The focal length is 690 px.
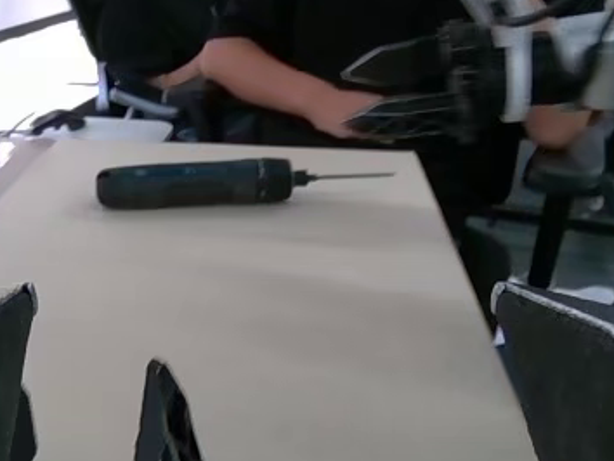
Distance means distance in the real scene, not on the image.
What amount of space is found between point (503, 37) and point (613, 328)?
0.412 meters

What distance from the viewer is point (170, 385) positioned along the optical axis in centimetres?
18.0

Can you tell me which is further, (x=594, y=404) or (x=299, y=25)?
(x=299, y=25)

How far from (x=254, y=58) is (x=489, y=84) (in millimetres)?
571

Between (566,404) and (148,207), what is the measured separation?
0.526 meters

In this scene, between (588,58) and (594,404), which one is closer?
(594,404)

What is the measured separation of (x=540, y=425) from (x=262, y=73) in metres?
0.912

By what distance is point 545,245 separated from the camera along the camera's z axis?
1.055 meters

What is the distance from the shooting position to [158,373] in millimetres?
177

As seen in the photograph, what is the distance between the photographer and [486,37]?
0.462 metres

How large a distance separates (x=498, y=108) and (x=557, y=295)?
39.7 centimetres

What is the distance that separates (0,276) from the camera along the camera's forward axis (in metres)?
0.472

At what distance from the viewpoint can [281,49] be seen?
39.21 inches

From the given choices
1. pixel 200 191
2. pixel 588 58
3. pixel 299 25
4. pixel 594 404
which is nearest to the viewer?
pixel 594 404

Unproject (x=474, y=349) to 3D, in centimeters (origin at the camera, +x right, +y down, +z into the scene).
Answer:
(9.7, 7.0, 42.1)

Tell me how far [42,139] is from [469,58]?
485mm

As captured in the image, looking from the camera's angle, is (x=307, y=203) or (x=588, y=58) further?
(x=307, y=203)

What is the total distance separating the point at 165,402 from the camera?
17.5 cm

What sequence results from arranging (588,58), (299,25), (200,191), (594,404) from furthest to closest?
(299,25) → (200,191) → (588,58) → (594,404)

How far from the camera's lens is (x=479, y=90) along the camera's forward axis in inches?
18.23

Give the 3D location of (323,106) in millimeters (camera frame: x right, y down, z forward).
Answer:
(19, -164, 935)

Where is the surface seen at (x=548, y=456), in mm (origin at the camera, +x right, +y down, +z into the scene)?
(31, 29, 91)

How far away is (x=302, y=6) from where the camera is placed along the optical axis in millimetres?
963
